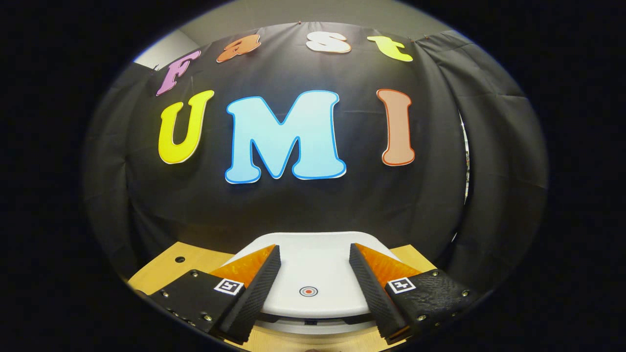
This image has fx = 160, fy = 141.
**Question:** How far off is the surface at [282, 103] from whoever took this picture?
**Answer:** 397 millimeters.

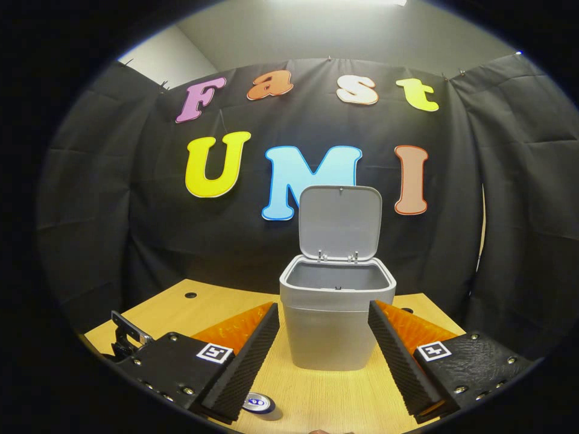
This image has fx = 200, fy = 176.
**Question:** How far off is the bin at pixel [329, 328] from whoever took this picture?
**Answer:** 261 millimeters.

